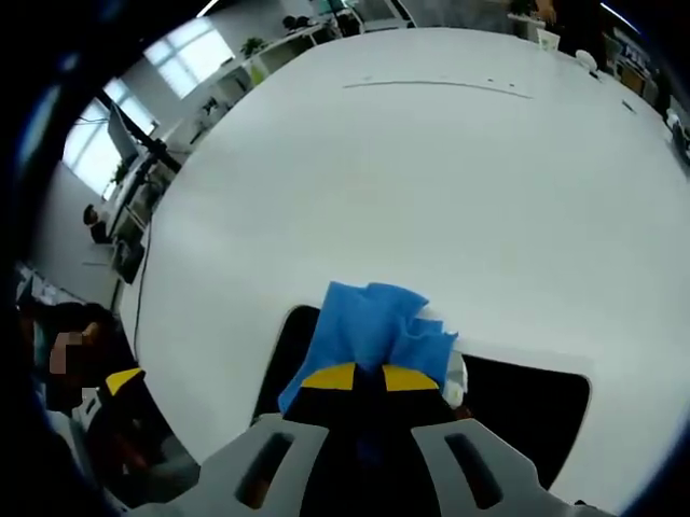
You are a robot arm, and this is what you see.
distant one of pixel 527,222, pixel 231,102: pixel 231,102
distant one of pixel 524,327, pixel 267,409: pixel 267,409
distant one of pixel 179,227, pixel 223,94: pixel 223,94
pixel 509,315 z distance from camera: 12 centimetres
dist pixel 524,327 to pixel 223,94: 504 centimetres
